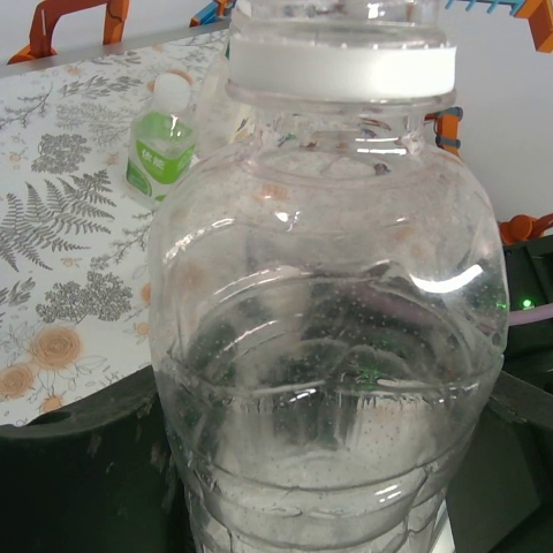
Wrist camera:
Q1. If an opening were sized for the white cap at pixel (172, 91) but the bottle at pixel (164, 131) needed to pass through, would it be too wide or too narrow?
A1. Too narrow.

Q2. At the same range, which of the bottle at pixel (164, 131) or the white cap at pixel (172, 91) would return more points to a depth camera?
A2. The bottle.

